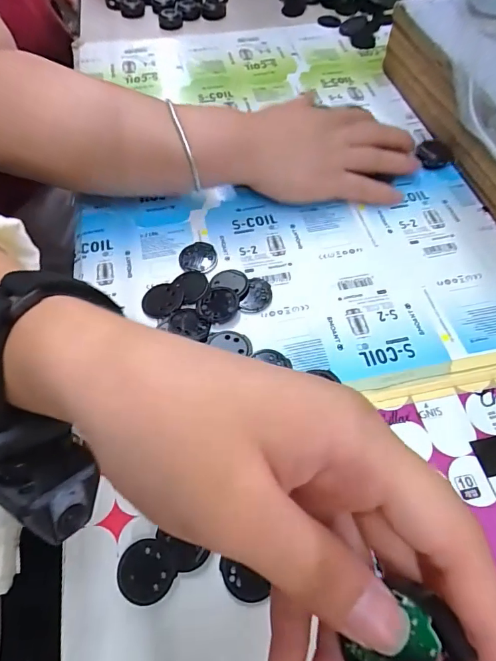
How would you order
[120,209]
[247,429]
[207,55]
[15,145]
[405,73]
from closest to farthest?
[247,429], [15,145], [120,209], [405,73], [207,55]

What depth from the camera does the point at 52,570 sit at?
257 mm

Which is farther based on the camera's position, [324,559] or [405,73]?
[405,73]

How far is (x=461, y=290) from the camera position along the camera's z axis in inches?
12.58

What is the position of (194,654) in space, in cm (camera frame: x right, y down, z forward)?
(-2.6, 15.5, 20.5)

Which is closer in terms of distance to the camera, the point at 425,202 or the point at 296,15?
the point at 425,202

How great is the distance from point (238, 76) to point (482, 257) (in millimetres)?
328

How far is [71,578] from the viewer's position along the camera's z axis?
22.0 cm

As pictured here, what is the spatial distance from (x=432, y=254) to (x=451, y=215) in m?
0.051

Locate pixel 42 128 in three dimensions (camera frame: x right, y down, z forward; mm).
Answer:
(-151, -149, 316)

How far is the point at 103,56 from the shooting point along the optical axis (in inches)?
20.28

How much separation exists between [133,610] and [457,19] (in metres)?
0.529

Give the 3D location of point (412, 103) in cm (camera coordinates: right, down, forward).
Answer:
(17.0, -23.4, 44.2)

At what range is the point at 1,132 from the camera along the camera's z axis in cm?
31.6

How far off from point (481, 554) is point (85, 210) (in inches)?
14.52

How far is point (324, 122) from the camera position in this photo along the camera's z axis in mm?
355

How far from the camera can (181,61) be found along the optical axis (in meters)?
0.512

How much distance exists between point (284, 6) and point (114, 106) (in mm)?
415

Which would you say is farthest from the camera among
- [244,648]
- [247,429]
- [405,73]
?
[405,73]

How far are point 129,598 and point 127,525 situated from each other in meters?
0.035

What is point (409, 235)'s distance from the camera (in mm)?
351

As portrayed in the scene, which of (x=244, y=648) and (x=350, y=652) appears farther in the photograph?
(x=244, y=648)

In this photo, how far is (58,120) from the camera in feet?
1.022
